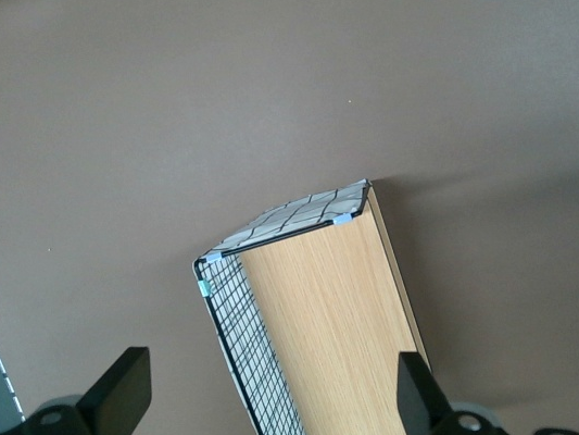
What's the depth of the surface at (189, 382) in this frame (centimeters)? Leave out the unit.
67.5
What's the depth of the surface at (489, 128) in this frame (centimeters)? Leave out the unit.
52.6
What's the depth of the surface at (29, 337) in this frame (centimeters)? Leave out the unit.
71.5
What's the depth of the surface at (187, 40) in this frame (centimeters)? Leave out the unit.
58.7
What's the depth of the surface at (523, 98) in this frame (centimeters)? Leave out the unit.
51.2
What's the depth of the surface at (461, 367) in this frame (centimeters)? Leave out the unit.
58.3
